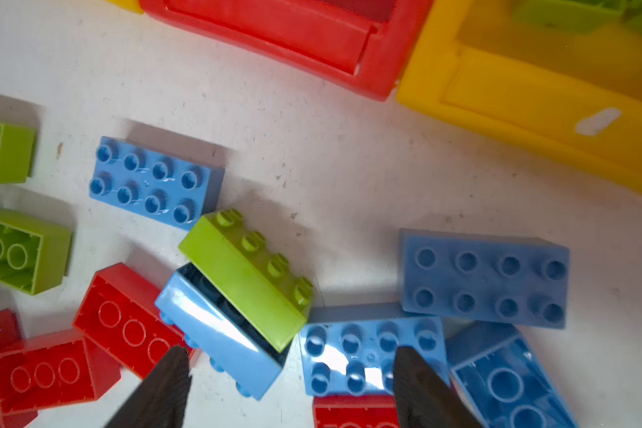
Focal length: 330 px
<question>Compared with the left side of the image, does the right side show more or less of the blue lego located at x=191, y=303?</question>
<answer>less</answer>
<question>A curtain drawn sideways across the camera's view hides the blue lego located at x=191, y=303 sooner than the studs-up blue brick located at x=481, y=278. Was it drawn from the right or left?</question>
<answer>left</answer>
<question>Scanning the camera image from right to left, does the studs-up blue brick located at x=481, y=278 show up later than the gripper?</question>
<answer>no</answer>
